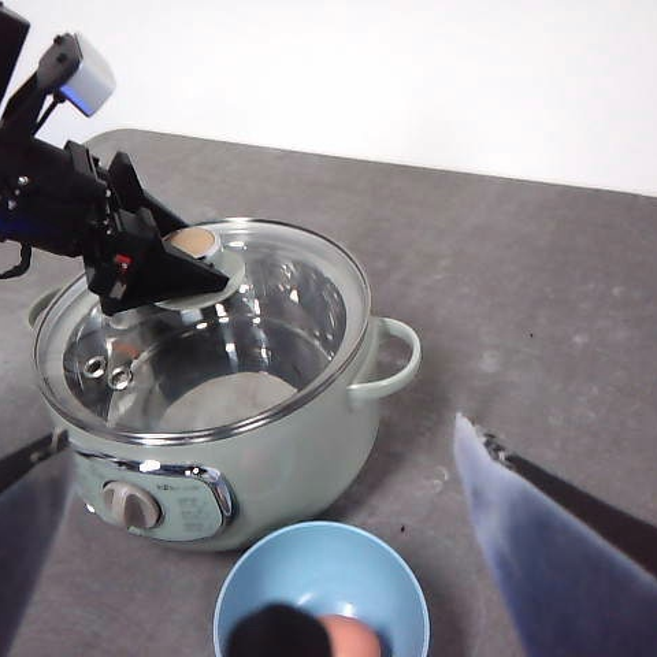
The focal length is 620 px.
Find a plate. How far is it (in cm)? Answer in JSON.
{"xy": [247, 602], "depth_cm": 38.1}
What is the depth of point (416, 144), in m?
0.819
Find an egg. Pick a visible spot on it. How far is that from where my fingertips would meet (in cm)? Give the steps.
Where the fingertips would meet: at (269, 445), depth: about 13.4 cm
Egg: at (348, 637), depth: about 37.0 cm
Ahead = object depth - fingertip depth = 37.0 - 13.4 = 23.6 cm
Right of the fingertips: about 4.7 cm
Down from the fingertips: about 16.0 cm
Straight-line distance = sqrt(ahead^2 + right^2 + down^2) = sqrt(23.6^2 + 4.7^2 + 16.0^2) = 28.9 cm
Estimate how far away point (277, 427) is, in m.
0.359
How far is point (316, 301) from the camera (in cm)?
47.7
